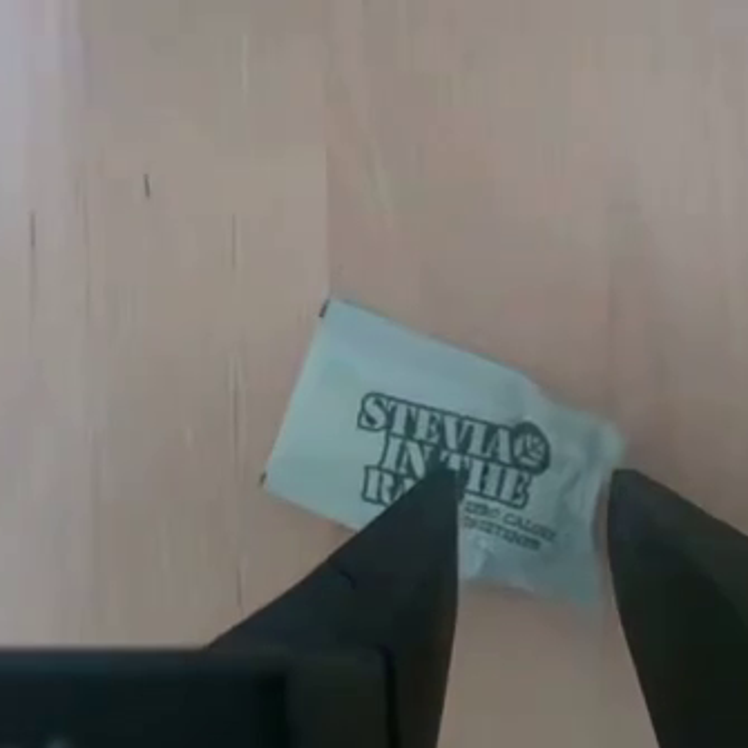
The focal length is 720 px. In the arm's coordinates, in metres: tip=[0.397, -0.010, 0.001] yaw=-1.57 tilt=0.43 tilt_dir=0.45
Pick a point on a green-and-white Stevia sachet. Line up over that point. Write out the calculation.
Green-and-white Stevia sachet: pixel (407, 405)
Going straight down, the gripper lands at: (536, 519)
Gap right in the picture ≈ -0.021 m
Gap up in the picture ≈ 0.018 m
Picture right, in the arm's axes = (cos(yaw), sin(yaw)) = (cos(-1.57), sin(-1.57)) = (0.001, -1.000)
Picture up, in the arm's axes = (-sin(yaw), cos(yaw)) = (1.000, 0.001)
Move = gap right × picture right + gap up × picture up = -0.021 × (0.001, -1.000) + 0.018 × (1.000, 0.001) = (0.018, 0.021) m
Goal = tip + move = (0.397, -0.010) + (0.018, 0.021) = (0.415, 0.011) m
Distance to move = √(0.018² + 0.021²) = 0.028 m
Lined up before moving (within 0.02 m)? 0.028 ≥ 0.02, so no
